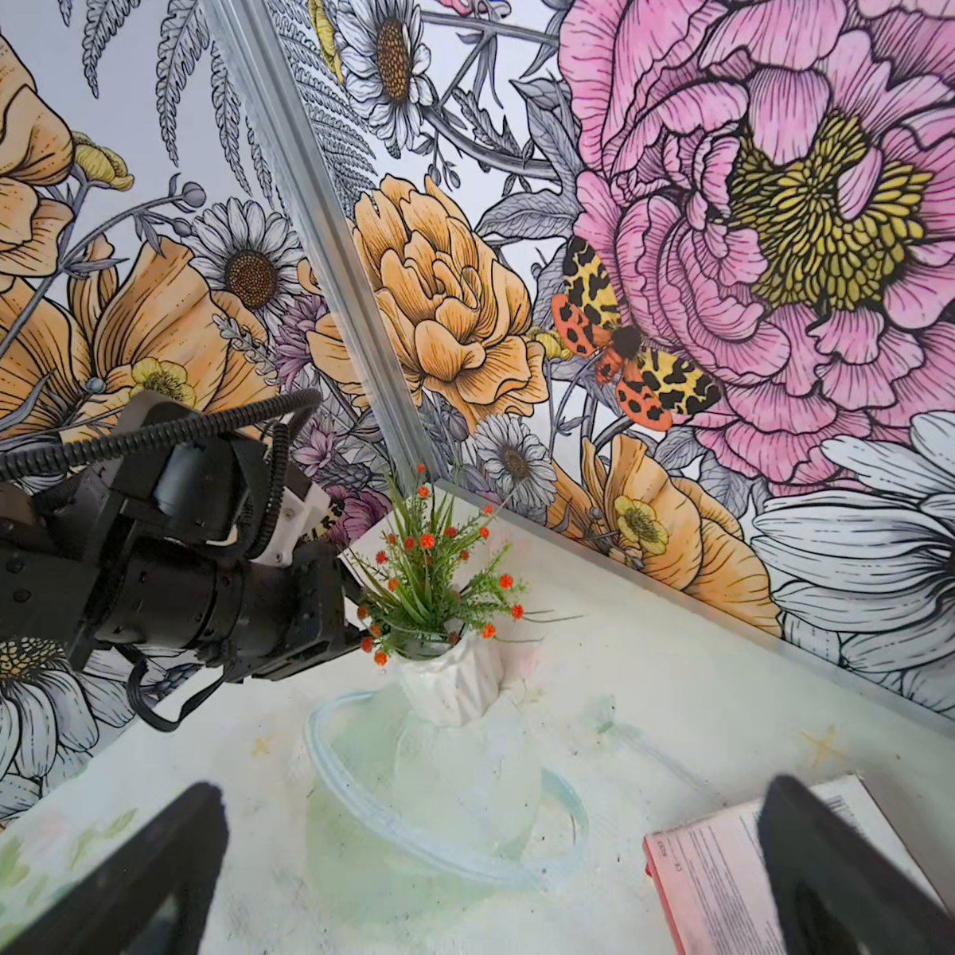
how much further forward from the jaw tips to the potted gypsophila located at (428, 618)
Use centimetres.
27.7 centimetres
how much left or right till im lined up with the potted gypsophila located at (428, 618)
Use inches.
left 1.9 inches
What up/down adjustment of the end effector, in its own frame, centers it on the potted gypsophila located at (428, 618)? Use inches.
down 7.1 inches
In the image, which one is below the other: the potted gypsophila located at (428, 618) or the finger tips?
the finger tips
